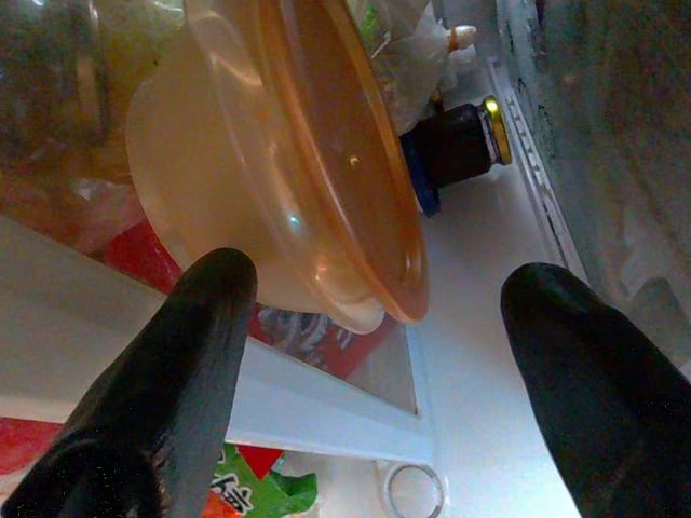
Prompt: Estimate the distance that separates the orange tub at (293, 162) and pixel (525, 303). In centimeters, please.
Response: around 6 centimeters

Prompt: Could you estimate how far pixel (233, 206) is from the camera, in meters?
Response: around 0.11 meters

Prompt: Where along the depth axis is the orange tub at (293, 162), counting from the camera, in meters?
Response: around 0.10 meters

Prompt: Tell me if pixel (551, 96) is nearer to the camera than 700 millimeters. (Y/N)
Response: Y

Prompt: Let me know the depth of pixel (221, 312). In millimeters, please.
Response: around 80 millimeters

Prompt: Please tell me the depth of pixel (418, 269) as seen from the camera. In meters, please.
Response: around 0.19 meters

